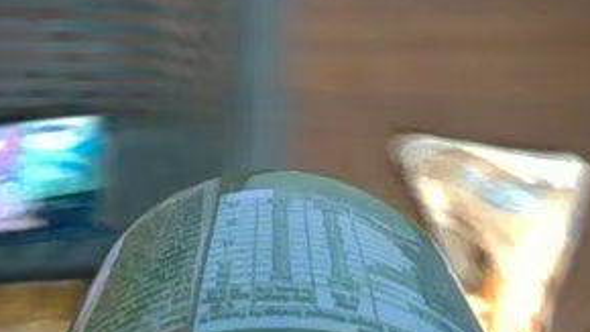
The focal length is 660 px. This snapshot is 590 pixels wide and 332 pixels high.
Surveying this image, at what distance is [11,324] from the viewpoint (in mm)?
423

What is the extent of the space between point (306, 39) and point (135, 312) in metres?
0.501

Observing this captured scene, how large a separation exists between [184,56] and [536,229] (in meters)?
0.278

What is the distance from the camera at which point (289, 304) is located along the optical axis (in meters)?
0.075

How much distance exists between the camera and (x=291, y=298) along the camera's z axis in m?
0.076

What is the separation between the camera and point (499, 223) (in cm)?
47.7

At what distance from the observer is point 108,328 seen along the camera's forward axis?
81 mm

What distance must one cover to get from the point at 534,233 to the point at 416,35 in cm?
19.8

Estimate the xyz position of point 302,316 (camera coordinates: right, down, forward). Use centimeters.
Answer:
(0.1, 1.7, 7.3)

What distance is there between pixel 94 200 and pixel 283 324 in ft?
1.234

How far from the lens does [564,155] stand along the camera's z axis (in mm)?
537

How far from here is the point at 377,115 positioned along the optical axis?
0.545 m

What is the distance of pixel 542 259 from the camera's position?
1.547 ft

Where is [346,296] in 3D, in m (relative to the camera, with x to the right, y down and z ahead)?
(0.006, 0.016, 0.078)

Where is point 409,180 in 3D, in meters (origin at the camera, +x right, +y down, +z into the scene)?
(0.091, 0.012, 0.528)

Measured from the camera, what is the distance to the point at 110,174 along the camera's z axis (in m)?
0.457

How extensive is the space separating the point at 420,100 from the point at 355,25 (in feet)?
0.285
